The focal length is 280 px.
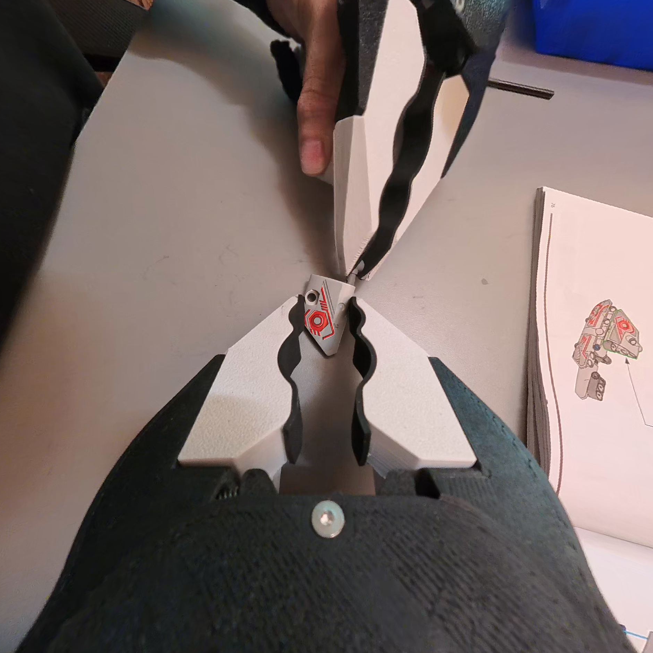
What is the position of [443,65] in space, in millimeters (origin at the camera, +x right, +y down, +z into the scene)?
(54, -121, 128)

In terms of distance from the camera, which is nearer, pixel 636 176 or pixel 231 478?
pixel 231 478

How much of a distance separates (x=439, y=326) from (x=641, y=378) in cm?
11.0

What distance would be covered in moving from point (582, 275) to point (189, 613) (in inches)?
9.05

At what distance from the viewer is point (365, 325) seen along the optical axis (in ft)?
0.355

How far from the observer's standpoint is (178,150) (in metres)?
0.176

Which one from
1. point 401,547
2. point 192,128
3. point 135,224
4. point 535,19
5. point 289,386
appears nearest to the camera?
point 401,547

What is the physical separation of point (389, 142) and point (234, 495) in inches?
5.31

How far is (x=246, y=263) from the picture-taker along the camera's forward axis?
15.9 cm

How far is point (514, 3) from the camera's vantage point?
240 millimetres

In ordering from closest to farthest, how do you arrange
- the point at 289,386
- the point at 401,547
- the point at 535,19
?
the point at 401,547
the point at 289,386
the point at 535,19

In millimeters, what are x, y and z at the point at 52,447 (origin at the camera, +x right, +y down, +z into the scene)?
(-125, 55, 128)

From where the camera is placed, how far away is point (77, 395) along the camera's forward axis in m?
0.135

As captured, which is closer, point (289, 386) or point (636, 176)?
point (289, 386)

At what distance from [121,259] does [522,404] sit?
232 mm

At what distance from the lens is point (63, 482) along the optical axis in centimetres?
12.5

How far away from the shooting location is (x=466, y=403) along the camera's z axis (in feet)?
0.251

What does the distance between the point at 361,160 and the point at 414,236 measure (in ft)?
0.238

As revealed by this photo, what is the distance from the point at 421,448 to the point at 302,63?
21.1 centimetres

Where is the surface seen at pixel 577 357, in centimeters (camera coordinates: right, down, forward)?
(13.6, 1.6, 15.1)

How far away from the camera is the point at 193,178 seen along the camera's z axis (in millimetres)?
172

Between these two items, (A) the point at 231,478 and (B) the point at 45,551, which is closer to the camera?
(A) the point at 231,478

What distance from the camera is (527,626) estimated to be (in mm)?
39
